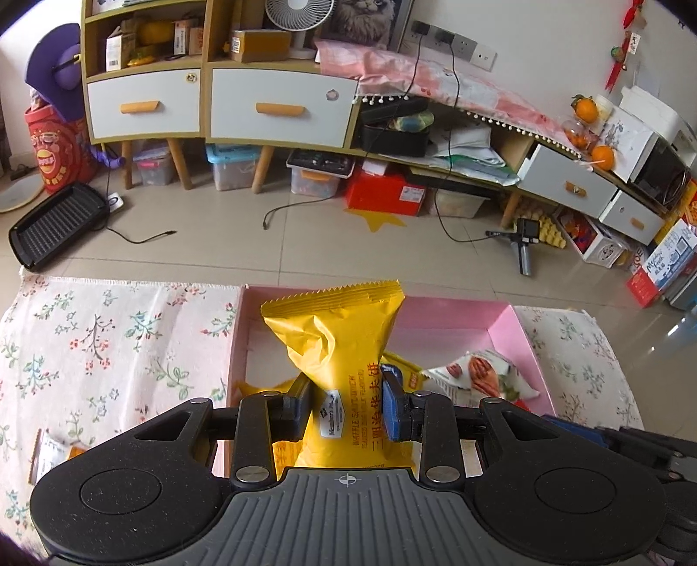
> Can you tell me which is farther away, the spot at (573, 132) or the spot at (412, 337)?
[A] the spot at (573, 132) [B] the spot at (412, 337)
A
> Can you tell me which is farther away, the spot at (338, 371) or the spot at (437, 155)?
[A] the spot at (437, 155) [B] the spot at (338, 371)
A
> Can you tell me which is farther away, the spot at (521, 398) or the spot at (385, 379)?
[A] the spot at (385, 379) [B] the spot at (521, 398)
B
> Depth to the spot at (425, 259), please.
[A] 147 cm [B] 90 cm
B
